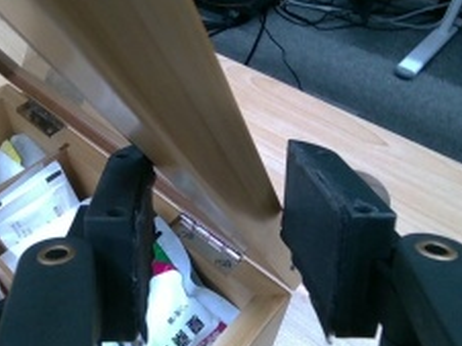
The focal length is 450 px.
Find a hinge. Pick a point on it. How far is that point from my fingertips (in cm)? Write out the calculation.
Where the fingertips would meet: pixel (218, 179), depth: about 11.2 cm
Hinge: pixel (201, 240), depth: about 21.8 cm
Ahead = object depth - fingertip depth = 21.8 - 11.2 = 10.6 cm
Right of the fingertips: about 0.0 cm
Down from the fingertips: about 3.8 cm
Total distance = sqrt(ahead^2 + right^2 + down^2) = sqrt(10.6^2 + 0.0^2 + 3.8^2) = 11.3 cm
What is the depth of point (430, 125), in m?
1.375
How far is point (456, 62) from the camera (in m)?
1.624
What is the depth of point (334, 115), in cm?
39.8
